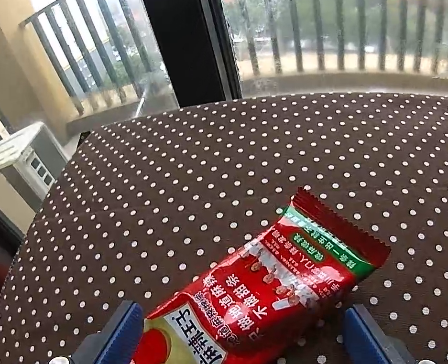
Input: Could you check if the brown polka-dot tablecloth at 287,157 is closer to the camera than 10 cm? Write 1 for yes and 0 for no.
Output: 0
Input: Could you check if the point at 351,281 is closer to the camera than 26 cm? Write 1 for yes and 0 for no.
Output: 1
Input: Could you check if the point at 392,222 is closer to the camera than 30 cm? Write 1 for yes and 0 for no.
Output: 1
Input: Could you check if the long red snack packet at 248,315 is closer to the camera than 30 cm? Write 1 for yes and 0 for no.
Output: 1
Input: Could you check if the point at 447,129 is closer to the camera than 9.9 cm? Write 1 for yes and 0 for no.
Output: 0
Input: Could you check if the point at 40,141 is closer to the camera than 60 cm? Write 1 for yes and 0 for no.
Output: 0
